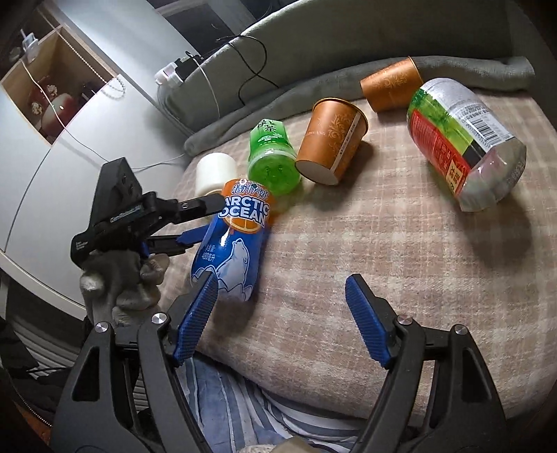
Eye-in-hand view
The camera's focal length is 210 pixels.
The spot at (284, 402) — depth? approximately 0.151 m
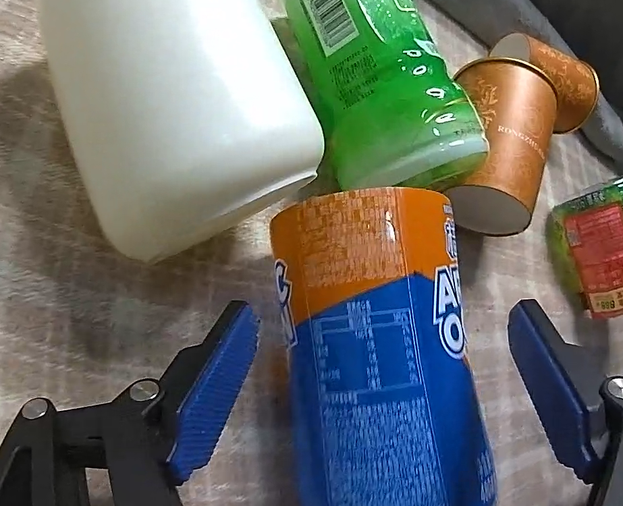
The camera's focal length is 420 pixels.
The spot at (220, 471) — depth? approximately 0.126 m
